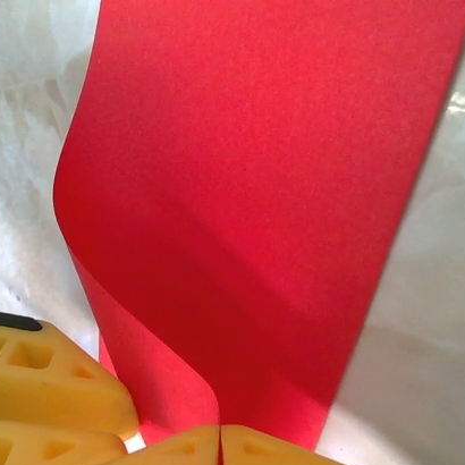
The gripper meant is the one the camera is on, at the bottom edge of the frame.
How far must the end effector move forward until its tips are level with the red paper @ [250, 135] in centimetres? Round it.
3 centimetres

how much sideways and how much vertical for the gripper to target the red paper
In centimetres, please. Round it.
Right by 1 centimetre; up by 6 centimetres

